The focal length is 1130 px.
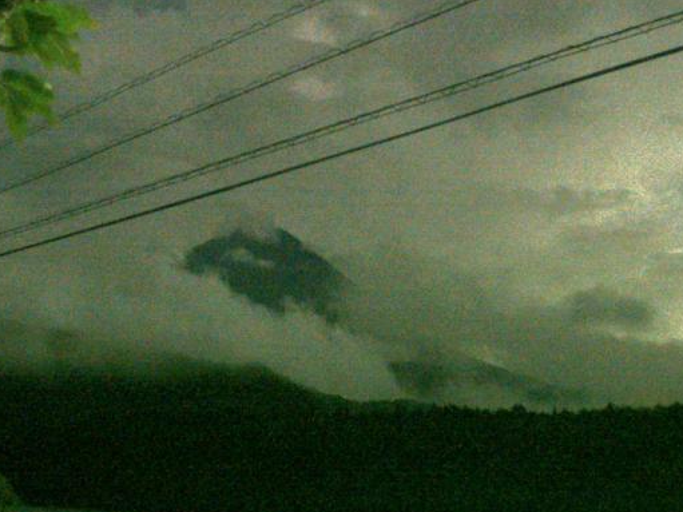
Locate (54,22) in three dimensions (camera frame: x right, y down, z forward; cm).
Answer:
(-94, -77, 373)

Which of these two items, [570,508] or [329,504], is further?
[329,504]

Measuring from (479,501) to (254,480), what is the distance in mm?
13516

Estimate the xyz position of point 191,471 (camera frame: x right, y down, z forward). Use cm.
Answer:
(-837, 1204, 6297)

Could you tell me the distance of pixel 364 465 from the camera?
6037 centimetres

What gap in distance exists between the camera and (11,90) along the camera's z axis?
3.91 meters

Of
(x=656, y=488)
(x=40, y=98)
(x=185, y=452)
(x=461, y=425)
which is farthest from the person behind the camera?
(x=185, y=452)

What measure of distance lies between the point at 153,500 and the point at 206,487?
3.33 meters

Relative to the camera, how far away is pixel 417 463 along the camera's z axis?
58958 mm

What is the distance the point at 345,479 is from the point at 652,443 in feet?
91.2

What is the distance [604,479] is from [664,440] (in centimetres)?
795

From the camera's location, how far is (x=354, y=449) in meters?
60.7

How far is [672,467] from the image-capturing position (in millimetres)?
29208

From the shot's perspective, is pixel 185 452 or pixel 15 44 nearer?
pixel 15 44

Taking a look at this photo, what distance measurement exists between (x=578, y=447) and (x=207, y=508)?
22798mm

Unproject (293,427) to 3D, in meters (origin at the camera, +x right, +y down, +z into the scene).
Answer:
(-2.77, 9.84, 64.73)

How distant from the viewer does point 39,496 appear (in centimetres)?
4609

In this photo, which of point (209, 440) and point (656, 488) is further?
point (209, 440)

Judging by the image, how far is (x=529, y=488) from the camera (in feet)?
150

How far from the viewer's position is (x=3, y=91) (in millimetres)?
3909

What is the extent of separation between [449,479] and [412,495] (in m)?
3.03

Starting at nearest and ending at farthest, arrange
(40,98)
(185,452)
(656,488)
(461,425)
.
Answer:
1. (40,98)
2. (656,488)
3. (461,425)
4. (185,452)

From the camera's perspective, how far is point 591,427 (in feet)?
135
